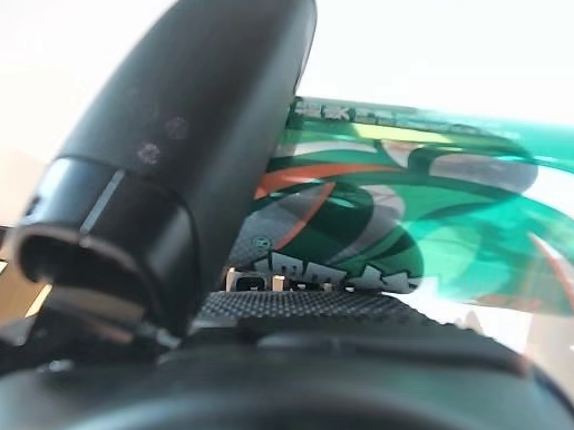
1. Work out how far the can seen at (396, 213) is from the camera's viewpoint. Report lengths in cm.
9
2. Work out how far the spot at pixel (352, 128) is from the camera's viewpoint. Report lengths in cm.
9
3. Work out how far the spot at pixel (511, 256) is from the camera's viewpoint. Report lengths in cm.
10
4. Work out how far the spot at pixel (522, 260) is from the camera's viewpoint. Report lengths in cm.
10
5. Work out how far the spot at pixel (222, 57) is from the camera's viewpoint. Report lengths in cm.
6
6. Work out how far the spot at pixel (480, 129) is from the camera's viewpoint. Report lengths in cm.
10
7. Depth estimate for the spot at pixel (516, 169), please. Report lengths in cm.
10
